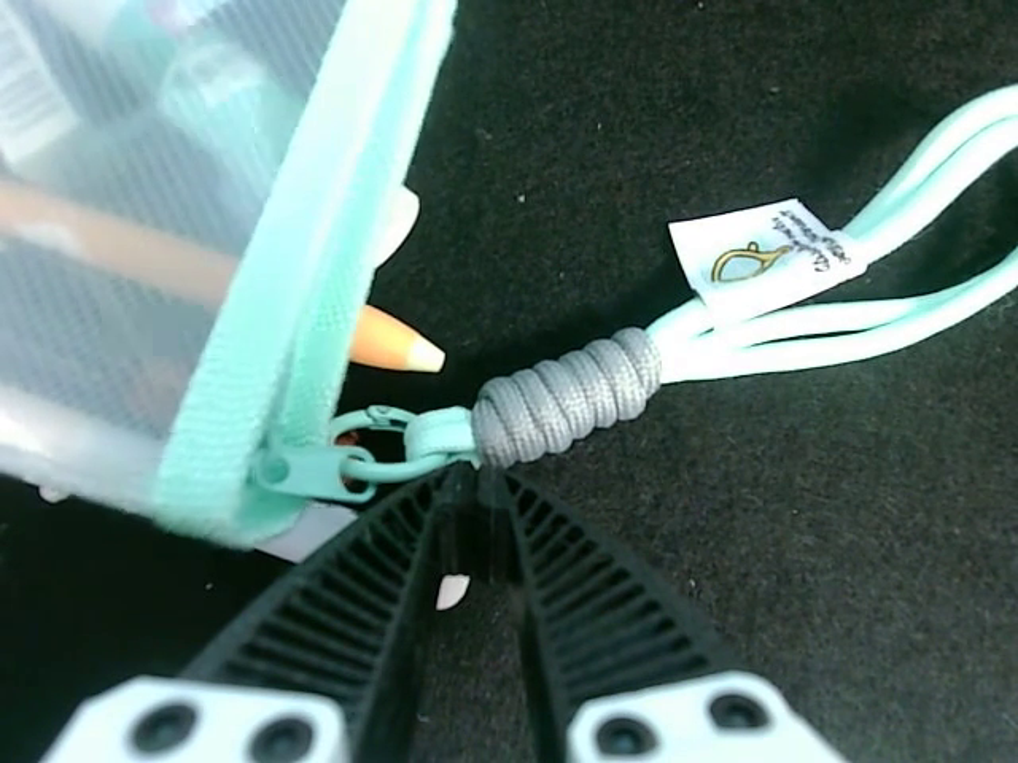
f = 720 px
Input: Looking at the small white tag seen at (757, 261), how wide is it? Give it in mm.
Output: 34
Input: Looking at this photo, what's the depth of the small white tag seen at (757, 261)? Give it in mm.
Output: 162
